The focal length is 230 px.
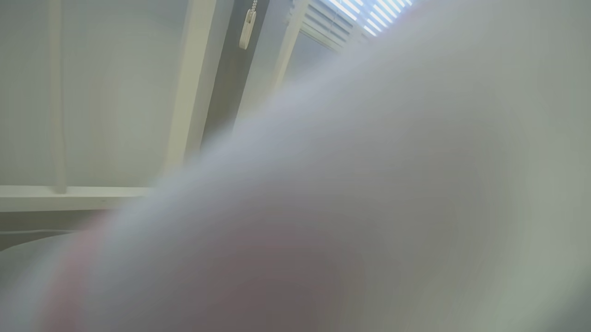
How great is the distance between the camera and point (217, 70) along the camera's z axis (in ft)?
1.656

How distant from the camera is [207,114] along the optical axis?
0.556 metres
